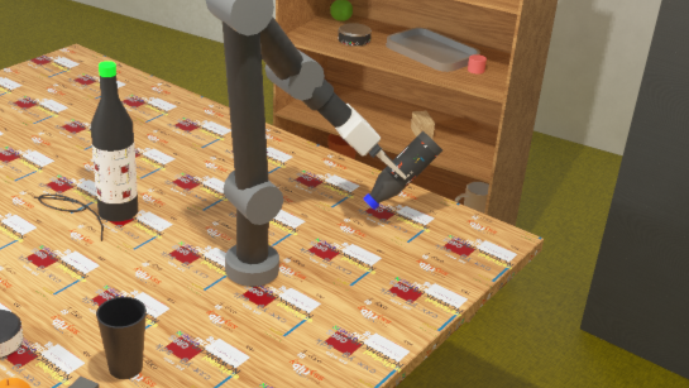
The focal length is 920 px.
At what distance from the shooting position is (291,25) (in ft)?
7.947

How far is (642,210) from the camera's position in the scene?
7.313 ft

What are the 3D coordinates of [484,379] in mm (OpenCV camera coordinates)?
(344, 457, 2288)

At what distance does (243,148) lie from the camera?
142.1cm

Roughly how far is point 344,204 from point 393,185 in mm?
160

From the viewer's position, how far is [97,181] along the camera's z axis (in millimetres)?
1653

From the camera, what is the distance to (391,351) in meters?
1.431

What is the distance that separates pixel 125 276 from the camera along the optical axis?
60.93 inches

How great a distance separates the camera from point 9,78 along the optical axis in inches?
85.92

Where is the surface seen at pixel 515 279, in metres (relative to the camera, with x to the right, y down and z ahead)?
(0.484, 0.244, 2.651)

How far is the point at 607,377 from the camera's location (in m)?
2.328

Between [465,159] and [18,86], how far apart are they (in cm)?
111.4

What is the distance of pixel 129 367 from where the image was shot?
1324 millimetres

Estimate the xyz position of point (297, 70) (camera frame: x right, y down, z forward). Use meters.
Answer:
(-0.077, -0.204, 1.506)

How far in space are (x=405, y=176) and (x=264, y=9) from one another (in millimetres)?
477
